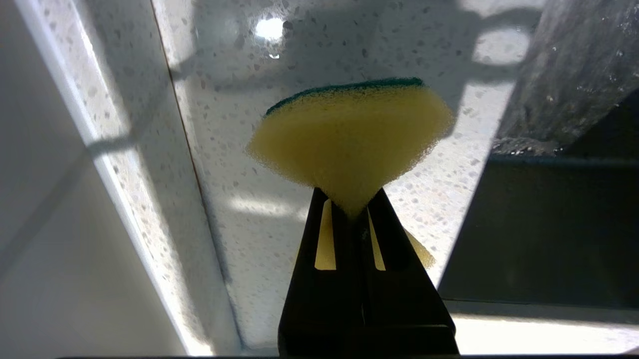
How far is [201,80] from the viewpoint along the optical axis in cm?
15.0

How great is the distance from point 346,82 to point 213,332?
188 mm

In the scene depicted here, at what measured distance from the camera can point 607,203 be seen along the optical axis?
1.201ft

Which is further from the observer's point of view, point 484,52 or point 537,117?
point 537,117

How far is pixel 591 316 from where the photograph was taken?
9.93 inches

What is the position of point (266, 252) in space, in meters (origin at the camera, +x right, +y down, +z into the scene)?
(-0.036, 0.047, 0.220)

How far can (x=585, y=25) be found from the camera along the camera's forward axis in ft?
0.958

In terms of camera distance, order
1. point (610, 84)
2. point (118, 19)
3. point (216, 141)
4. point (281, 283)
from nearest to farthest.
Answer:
point (118, 19) → point (216, 141) → point (281, 283) → point (610, 84)

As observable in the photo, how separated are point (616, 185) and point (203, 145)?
0.463 m

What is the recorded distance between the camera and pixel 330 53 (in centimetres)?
13.8

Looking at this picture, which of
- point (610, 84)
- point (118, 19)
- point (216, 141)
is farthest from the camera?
point (610, 84)

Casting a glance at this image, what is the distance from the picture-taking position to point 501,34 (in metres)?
0.129

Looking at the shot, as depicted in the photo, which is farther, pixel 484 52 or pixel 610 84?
pixel 610 84

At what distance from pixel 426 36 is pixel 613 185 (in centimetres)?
39.8

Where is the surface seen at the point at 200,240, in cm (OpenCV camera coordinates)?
(-7.2, 3.4, 19.5)

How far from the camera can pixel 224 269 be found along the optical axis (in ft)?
0.766

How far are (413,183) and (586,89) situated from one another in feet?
0.957

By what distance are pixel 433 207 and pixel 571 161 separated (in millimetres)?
323

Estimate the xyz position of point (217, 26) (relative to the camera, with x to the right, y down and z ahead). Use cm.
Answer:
(-4.3, -6.6, 13.6)

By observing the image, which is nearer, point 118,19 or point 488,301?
point 118,19

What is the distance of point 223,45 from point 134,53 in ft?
0.117

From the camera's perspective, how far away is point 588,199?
1.207 ft

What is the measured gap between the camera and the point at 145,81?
129mm
